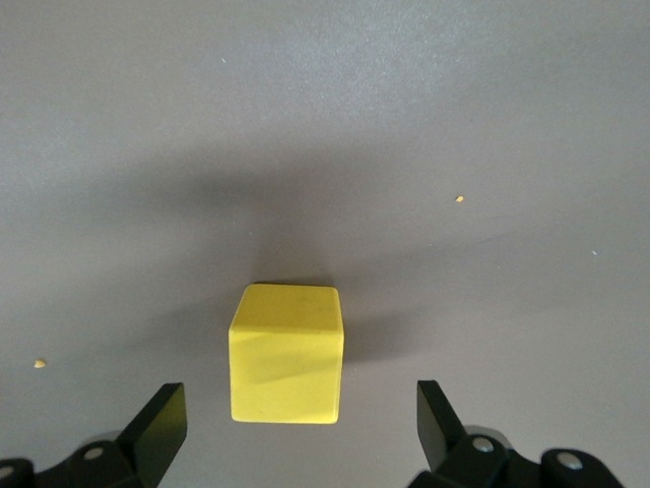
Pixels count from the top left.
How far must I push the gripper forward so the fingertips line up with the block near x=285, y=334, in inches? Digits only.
0.5

